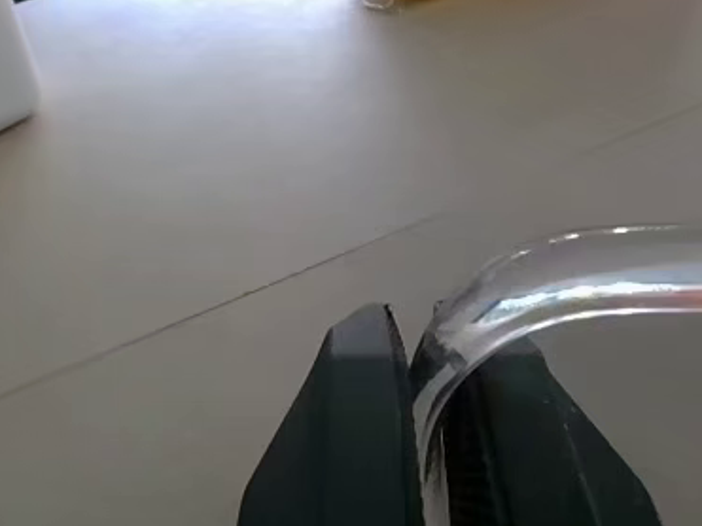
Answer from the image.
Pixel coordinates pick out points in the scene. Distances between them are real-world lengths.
est. distance pixel x=525, y=383 to pixel x=275, y=127: 0.24 m
camera range to pixel x=40, y=99: 0.35 m
pixel x=356, y=262 → pixel x=328, y=17 length: 0.21 m
